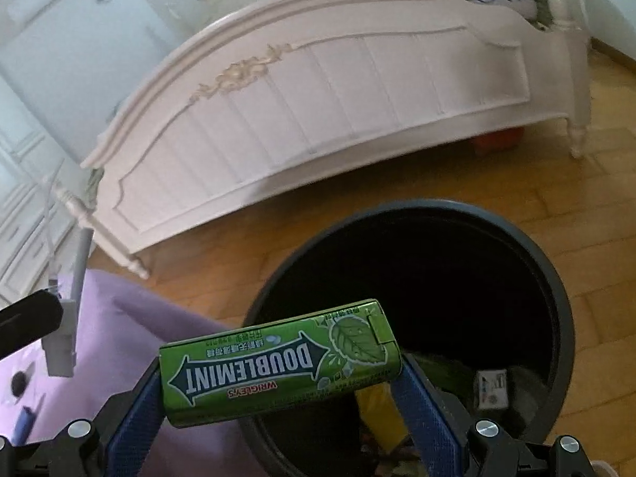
- would the green Doublemint gum pack be more than 1.2 cm across
Reply YES or NO.
- YES
